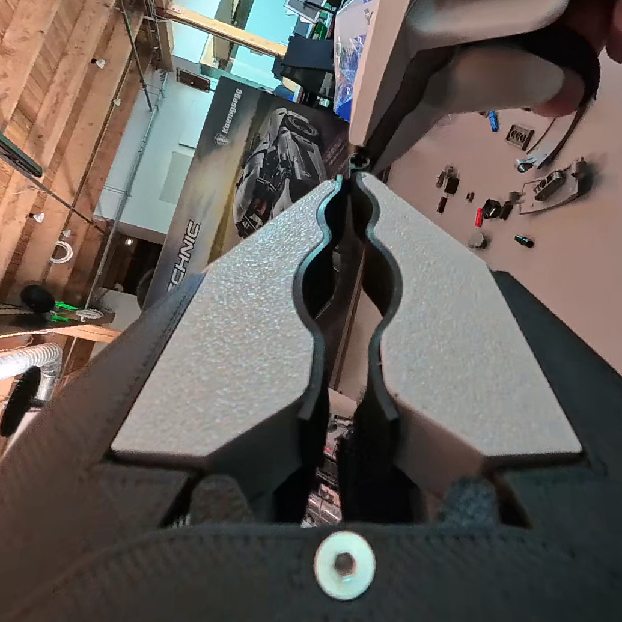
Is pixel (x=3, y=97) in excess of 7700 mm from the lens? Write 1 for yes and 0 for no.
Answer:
0
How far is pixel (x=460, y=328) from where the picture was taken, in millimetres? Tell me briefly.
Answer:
From the viewpoint of this photo, pixel (x=460, y=328) is 82 mm away.
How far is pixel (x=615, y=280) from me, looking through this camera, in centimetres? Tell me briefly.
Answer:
The z-distance from the camera to pixel (x=615, y=280) is 22.9 cm.
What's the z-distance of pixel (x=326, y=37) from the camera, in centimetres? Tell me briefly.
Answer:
The z-distance from the camera to pixel (x=326, y=37) is 426.9 cm.
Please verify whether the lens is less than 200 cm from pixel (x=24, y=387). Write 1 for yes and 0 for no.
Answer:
0
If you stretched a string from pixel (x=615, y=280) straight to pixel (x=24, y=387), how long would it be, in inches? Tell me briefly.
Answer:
The Euclidean distance from pixel (x=615, y=280) to pixel (x=24, y=387) measures 135.3 in.
